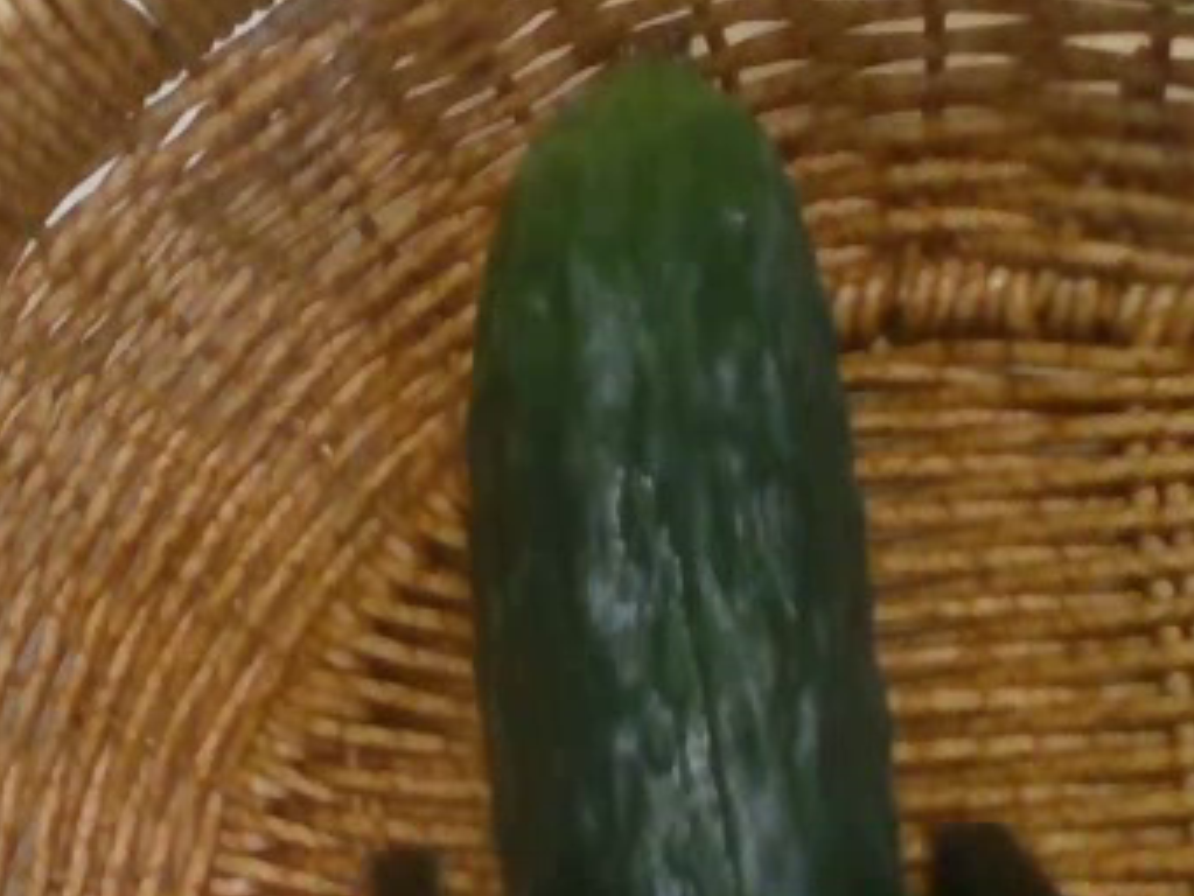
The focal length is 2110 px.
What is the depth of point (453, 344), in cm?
22.9
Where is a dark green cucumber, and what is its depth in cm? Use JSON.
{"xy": [681, 701], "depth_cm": 18.2}
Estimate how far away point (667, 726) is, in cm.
18.2
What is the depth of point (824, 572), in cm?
18.7
